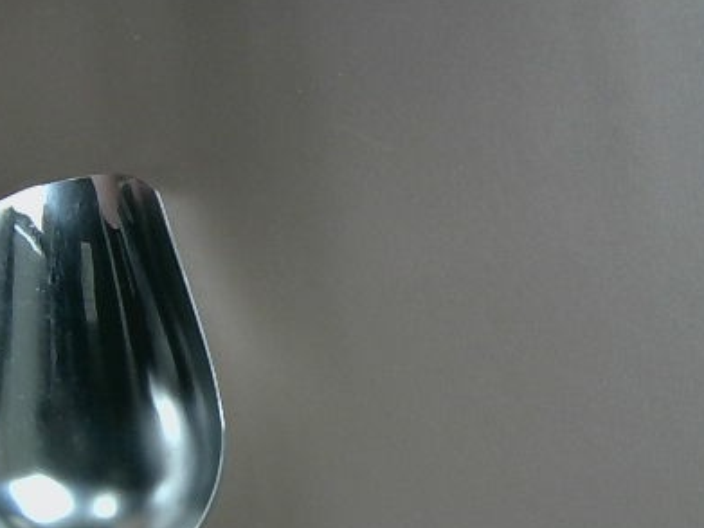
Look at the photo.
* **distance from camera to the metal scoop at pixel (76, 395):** 30.1 centimetres.
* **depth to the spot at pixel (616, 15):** 31.4 centimetres.
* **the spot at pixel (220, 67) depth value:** 32.1 centimetres.
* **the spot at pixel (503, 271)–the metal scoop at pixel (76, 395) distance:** 16.2 centimetres.
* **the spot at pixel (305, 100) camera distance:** 32.0 centimetres.
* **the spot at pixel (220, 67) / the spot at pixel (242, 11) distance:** 2.3 centimetres.
